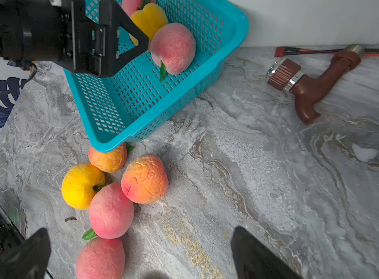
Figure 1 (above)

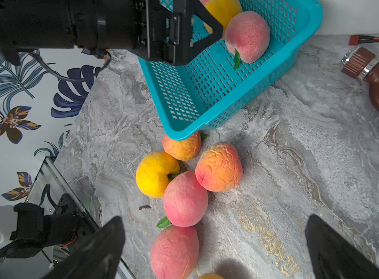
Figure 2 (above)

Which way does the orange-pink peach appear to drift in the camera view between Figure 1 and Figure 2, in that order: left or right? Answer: right
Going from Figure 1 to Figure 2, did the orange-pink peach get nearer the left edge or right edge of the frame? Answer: right edge
